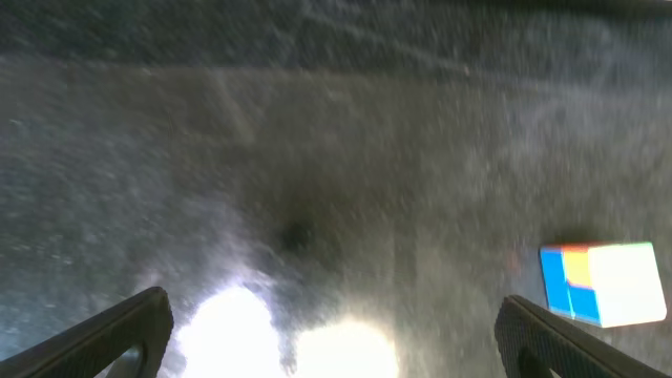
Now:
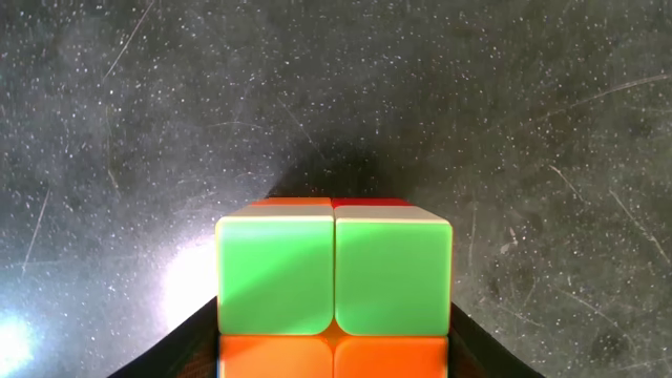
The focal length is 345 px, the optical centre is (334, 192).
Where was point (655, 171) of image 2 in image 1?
out of view
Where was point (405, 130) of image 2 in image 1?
[588, 210]
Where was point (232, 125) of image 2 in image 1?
[525, 196]
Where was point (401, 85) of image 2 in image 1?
[587, 192]
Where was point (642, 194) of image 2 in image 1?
out of view
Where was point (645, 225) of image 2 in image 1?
out of view
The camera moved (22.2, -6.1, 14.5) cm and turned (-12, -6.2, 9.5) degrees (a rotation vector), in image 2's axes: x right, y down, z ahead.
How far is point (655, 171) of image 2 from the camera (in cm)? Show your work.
Match in image 1: out of view, so can't triangulate
Depth by eye ≈ 12.1 cm
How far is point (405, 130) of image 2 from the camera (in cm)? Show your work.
Match in image 1: (588, 210)
Lens distortion: small
Without the rotation = (588, 210) rotated by (12, 6.2, -9.5) degrees = (652, 85)
Disparity in x = 652 - 405 = 247 px
Pixels from centre = 652 - 334 = 318 px
Depth = (focal length · move right - pixels from centre · move ahead) / disparity = (345 · 22.2 - 318 · 14.5) / 247 = (7659 - 4611) / 247 = 3048 / 247 = 12.3 cm
